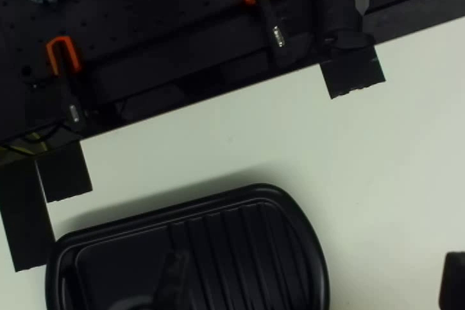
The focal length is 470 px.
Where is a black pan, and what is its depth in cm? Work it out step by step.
Pixel: (245, 278)
Opposite edges: (66, 233), (328, 284)
Size in pixels = sqrt((328 - 66)**2 + (284 - 233)**2) = 267 px
Real size ~ 25.0 cm
Depth = focal length * real size / size in pixels = 470 * 25.0 / 267 = 44.0 cm
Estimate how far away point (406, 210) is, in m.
0.432
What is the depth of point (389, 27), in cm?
129.7
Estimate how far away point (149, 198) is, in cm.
46.5
